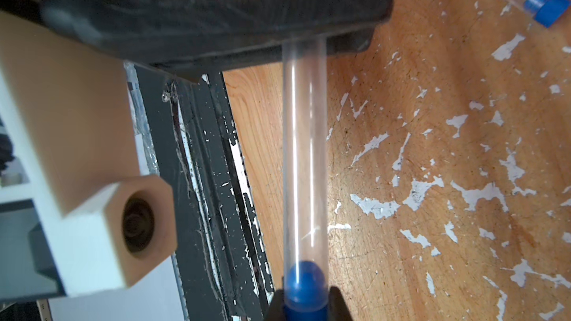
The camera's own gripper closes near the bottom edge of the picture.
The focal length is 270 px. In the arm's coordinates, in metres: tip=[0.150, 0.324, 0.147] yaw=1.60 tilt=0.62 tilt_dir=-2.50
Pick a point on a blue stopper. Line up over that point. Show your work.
Blue stopper: at (306, 293)
Going straight down, the gripper lands at: (309, 302)
Gap right in the image ≈ 0.003 m
Gap up in the image ≈ 0.009 m
Image right, in the arm's axes = (cos(yaw), sin(yaw)) = (cos(1.60), sin(1.60)) = (-0.029, 1.000)
Image up, in the arm's axes = (-sin(yaw), cos(yaw)) = (-1.000, -0.029)
Move = gap right × image right + gap up × image up = 0.003 × (-0.029, 1.000) + 0.009 × (-1.000, -0.029) = (-0.009, 0.003) m
Target = tip + move = (0.150, 0.324) + (-0.009, 0.003) = (0.141, 0.327) m
Length of the move = √((-0.009)² + 0.003²) = 0.009 m
Lined up to begin with (within 0.02 m)? 0.009 < 0.02, so yes
